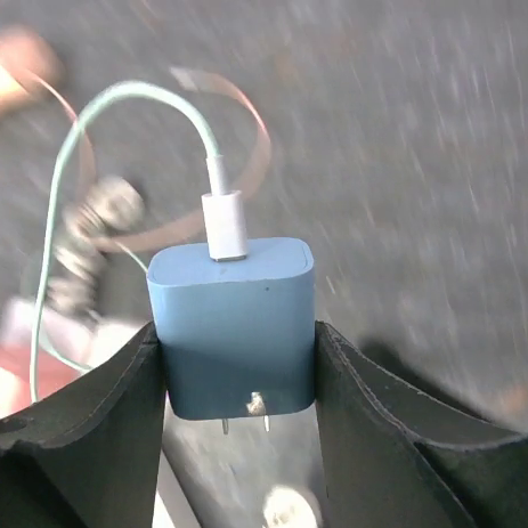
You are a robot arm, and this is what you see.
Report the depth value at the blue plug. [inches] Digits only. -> 4.7
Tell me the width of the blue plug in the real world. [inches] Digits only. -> 1.6
